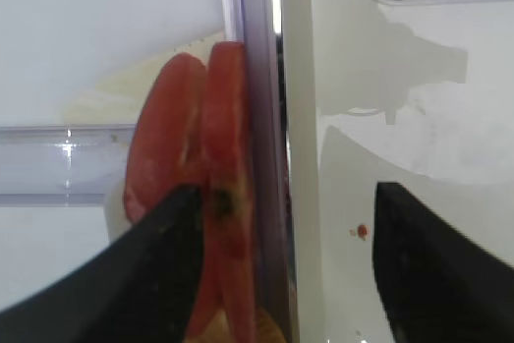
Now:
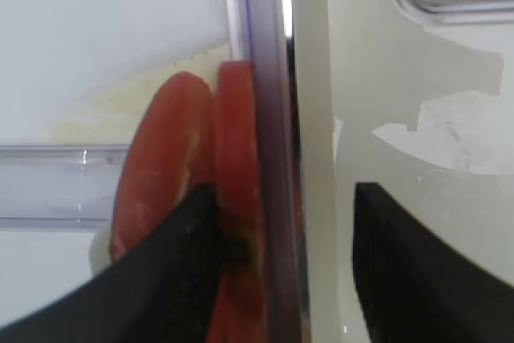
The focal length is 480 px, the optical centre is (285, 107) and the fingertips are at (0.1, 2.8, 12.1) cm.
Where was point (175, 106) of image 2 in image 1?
[177, 82]
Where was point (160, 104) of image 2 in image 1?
[167, 78]
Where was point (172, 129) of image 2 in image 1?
[175, 101]
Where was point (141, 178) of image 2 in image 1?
[150, 141]
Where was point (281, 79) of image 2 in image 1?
[270, 62]
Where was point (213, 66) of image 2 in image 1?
[209, 51]
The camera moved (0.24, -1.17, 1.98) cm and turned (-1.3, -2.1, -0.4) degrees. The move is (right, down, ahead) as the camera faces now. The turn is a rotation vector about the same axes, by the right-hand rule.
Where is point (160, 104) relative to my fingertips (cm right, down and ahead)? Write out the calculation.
In image 1: (167, 78)
Lens distortion: small
With the camera's turn undone = (167, 78) rotated by (1.3, 2.1, 0.4) degrees = (186, 67)
Disparity in y = 67 - 104 = -37 px
Pixels from centre = 67 - 107 = -40 px
Depth = (focal length * move down - pixels from centre * move ahead) / disparity = (480 * (-1.17) - (-40) * 1.98) / (-37) = (-561.6 - (-79.2)) / (-37) = -482.4 / (-37) = 13.0 cm
Right of the camera = (x - centre x) * depth / focal length = (160 - 285) * 13.0 / 480 = -3.4 cm
Down from the camera = (y - centre y) * depth / focal length = (104 - 107) * 13.0 / 480 = -0.1 cm
Offset = (right, down, depth) - fingertips = (-3.4, -0.1, 13.0) - (0.1, 2.8, 12.1) = (-3.5, -2.9, 0.9) cm
If I closed now, would that point be between the fingertips? no
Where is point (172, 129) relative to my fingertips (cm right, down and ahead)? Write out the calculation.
In image 1: (175, 101)
Lens distortion: small
With the camera's turn undone = (175, 101) rotated by (1.3, 2.1, 0.4) degrees = (193, 89)
Disparity in y = 89 - 129 = -40 px
Pixels from centre = 89 - 107 = -18 px
Depth = (focal length * move down - pixels from centre * move ahead) / disparity = (480 * (-1.17) - (-18) * 1.98) / (-40) = (-561.6 - (-35.64)) / (-40) = -525.96 / (-40) = 13.1 cm
Right of the camera = (x - centre x) * depth / focal length = (172 - 285) * 13.1 / 480 = -3.1 cm
Down from the camera = (y - centre y) * depth / focal length = (129 - 107) * 13.1 / 480 = 0.6 cm
Offset = (right, down, depth) - fingertips = (-3.1, 0.6, 13.1) - (0.1, 2.8, 12.1) = (-3.2, -2.2, 1.0) cm
If I closed now, would that point be between the fingertips? no
